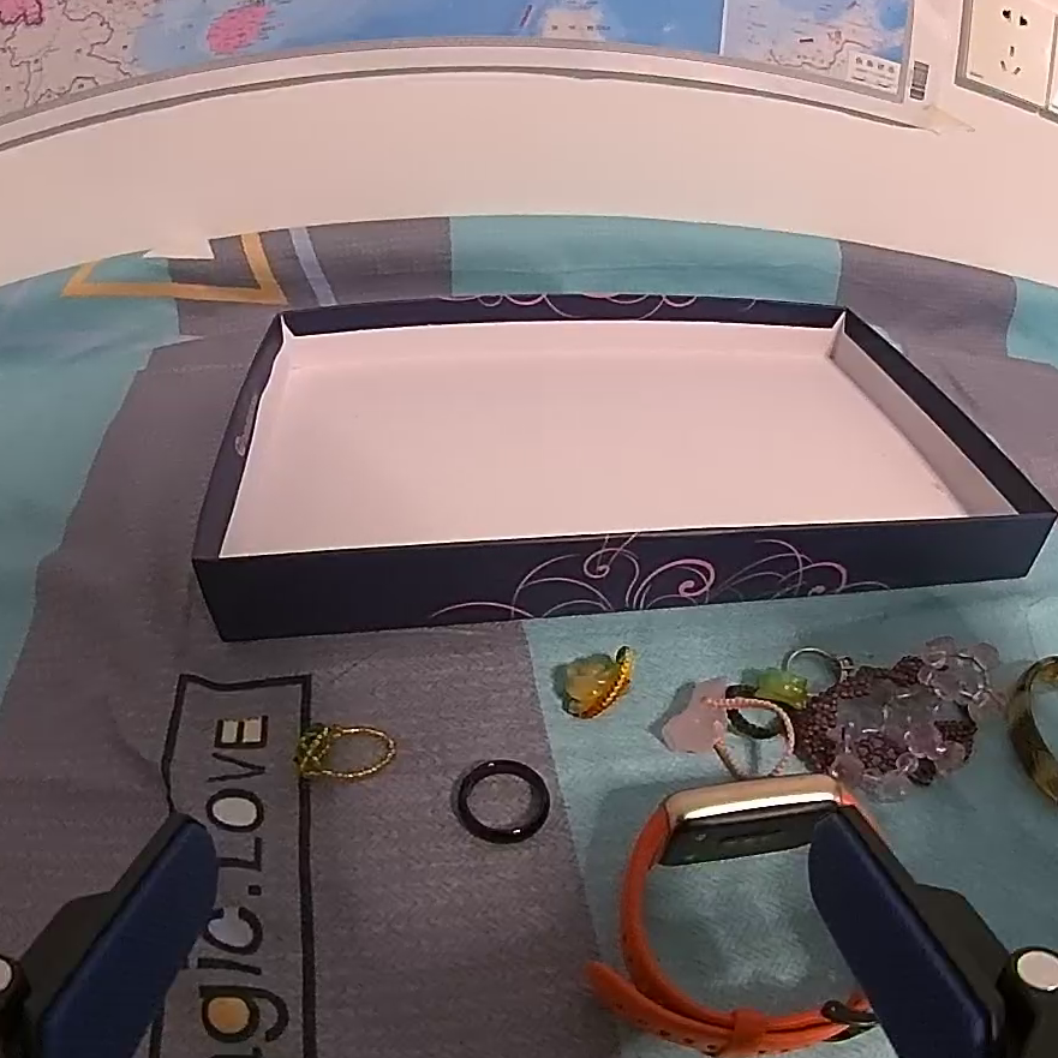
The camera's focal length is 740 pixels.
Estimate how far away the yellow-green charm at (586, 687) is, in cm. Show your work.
Physical size ≈ 2.1 cm
Opposite edges: (557, 695), (632, 676)
Size in pixels = √((632 - 557)² + (695 - 676)²) = 77 px
Distance = focal length · physical size / size in pixels = 740 · 2.1 / 77 = 20.2 cm
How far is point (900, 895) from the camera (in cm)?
7.8
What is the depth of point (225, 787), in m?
0.17
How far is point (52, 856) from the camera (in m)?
0.15
